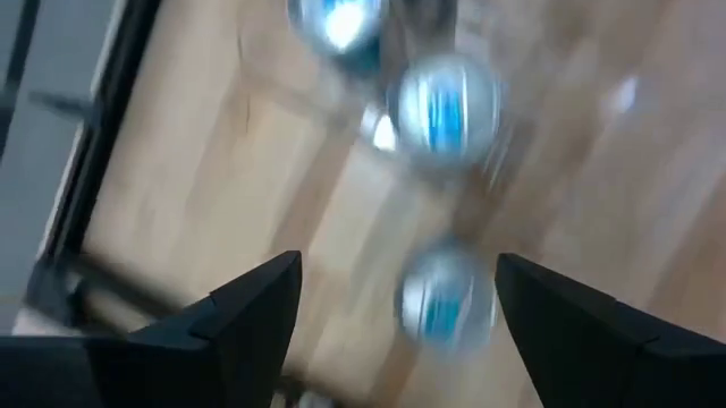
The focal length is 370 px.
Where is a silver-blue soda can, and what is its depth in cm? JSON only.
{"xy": [445, 107], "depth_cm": 16.5}
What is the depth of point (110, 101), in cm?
34.2
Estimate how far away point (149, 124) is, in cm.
35.0
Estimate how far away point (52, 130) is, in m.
0.34
